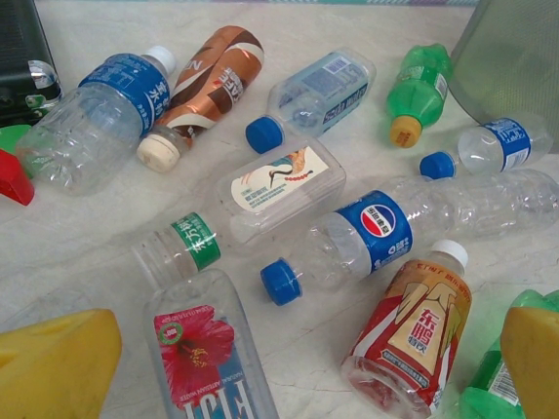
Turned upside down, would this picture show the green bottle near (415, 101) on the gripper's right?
no
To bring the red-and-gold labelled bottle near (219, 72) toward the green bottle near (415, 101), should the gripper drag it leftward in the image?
no
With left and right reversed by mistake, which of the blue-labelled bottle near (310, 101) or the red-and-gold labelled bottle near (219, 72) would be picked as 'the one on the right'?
the red-and-gold labelled bottle
